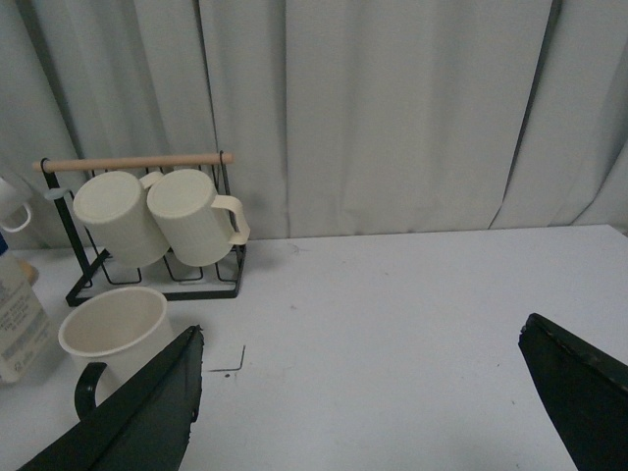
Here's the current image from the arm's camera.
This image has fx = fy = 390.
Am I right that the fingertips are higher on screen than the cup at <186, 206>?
no

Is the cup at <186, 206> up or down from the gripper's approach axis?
down

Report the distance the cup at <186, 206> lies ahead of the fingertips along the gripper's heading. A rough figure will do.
312 mm

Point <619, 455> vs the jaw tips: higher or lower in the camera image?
lower

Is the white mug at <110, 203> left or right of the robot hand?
left

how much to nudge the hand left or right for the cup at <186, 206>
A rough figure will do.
149 mm to the left

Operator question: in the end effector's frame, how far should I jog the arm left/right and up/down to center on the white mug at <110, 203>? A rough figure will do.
234 mm to the left / 109 mm down

